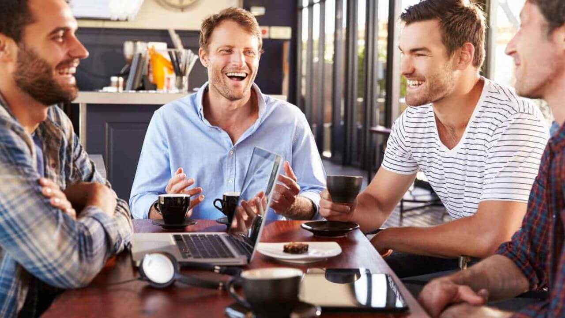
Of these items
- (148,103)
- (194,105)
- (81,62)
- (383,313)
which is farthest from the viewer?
(81,62)

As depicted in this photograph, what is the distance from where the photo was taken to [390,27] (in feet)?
26.2

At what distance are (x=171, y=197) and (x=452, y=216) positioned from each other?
1.07m

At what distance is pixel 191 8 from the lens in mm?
8648

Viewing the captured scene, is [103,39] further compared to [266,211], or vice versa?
[103,39]

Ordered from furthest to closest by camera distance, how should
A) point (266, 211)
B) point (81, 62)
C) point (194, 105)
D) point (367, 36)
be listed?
1. point (367, 36)
2. point (81, 62)
3. point (194, 105)
4. point (266, 211)

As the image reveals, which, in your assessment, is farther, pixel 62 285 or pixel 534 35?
pixel 534 35

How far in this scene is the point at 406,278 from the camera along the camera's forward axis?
2027 millimetres

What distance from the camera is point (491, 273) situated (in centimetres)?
155

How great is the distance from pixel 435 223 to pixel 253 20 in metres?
3.58

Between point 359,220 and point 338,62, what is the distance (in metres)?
8.43

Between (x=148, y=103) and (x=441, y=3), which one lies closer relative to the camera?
(x=441, y=3)

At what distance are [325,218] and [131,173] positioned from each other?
9.57 feet

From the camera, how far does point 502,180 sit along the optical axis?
6.59ft

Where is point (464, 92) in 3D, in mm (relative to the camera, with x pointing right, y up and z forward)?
(614, 226, 2250)

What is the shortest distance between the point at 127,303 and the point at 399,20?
1.62m

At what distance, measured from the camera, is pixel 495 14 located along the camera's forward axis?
564cm

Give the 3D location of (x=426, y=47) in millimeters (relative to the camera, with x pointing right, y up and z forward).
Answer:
(493, 381, 2283)

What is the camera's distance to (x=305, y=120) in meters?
2.62

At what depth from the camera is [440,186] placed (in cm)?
229

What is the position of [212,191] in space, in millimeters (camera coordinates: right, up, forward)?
(-256, -117, 2432)

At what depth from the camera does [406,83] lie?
240 centimetres

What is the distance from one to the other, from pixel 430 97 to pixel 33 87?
4.33 ft
